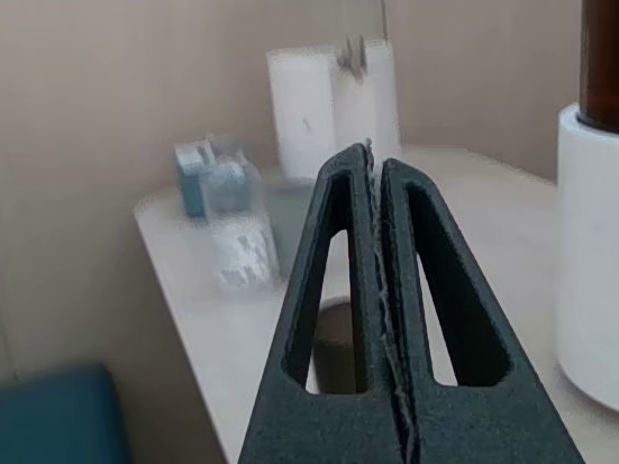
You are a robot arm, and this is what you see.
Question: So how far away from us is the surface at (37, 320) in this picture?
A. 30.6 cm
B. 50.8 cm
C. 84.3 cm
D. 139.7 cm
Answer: D

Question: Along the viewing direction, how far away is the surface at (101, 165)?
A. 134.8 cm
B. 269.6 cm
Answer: A

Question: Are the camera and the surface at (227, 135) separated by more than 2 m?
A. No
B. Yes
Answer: A

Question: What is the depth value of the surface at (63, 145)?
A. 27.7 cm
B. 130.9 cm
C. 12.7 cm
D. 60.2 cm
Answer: B

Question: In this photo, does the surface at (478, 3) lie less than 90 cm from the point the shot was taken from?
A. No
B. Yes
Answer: A

